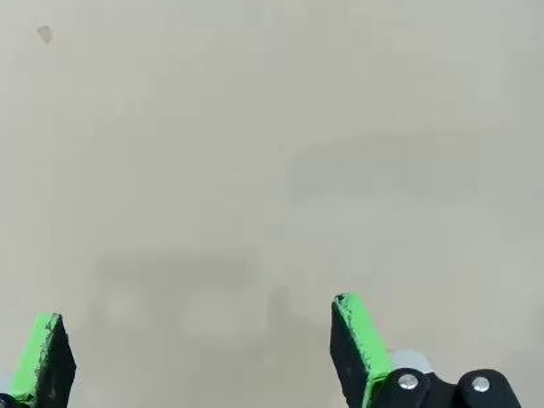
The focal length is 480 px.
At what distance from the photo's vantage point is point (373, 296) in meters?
0.247

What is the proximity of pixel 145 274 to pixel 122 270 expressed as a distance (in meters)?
0.013

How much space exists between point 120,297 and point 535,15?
302mm

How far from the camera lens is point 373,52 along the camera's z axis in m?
0.258

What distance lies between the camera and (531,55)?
26.1 centimetres

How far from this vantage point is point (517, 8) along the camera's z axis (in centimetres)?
26.3

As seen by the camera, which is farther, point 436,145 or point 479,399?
point 436,145

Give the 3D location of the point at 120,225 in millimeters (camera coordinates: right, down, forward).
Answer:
(-80, 12, 249)

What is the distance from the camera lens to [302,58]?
25.7cm

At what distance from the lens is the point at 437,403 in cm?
9.9

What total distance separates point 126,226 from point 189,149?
5.3cm

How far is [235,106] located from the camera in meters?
0.255

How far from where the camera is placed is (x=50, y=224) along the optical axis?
0.814ft

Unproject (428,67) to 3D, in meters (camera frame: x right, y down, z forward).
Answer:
(0.090, -0.076, 0.258)

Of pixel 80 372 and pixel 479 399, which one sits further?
pixel 80 372

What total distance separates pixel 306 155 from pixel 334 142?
0.017m

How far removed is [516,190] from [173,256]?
19.4 centimetres

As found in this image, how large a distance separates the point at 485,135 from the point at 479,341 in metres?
0.114

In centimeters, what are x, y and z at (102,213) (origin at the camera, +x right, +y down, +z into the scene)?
(-9.1, 0.5, 24.9)

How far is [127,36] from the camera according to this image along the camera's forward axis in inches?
10.12

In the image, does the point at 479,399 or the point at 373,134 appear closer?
the point at 479,399
